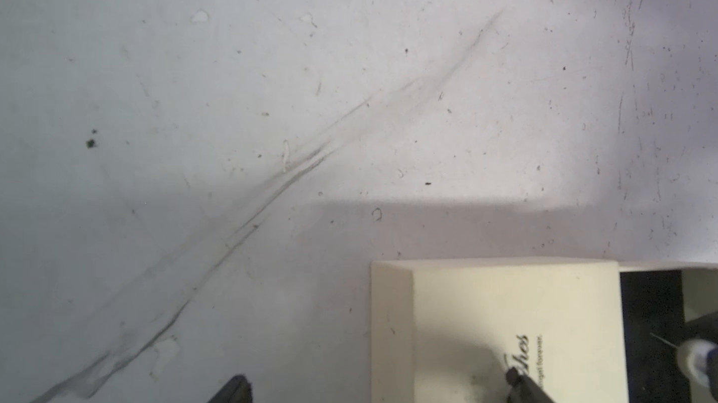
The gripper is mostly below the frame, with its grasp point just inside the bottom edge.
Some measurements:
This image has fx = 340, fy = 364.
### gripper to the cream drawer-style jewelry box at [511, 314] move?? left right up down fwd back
3.7 cm right, 1.5 cm up and 1.4 cm forward from the fingertips.

